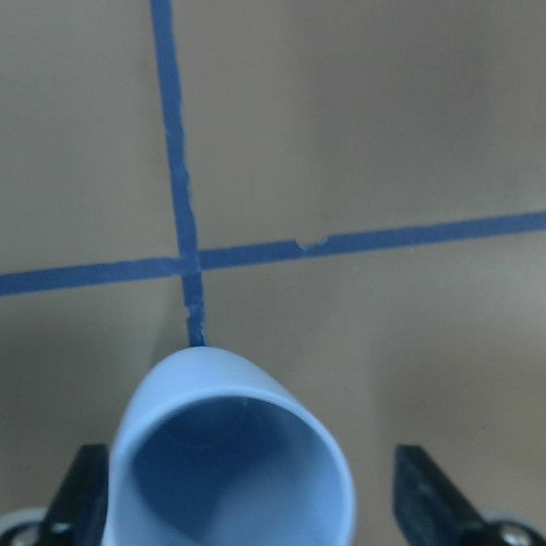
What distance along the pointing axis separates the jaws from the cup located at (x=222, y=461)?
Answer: 3.6 in.
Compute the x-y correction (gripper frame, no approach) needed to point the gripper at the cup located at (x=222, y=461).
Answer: Left 0.2 in / down 1.7 in.
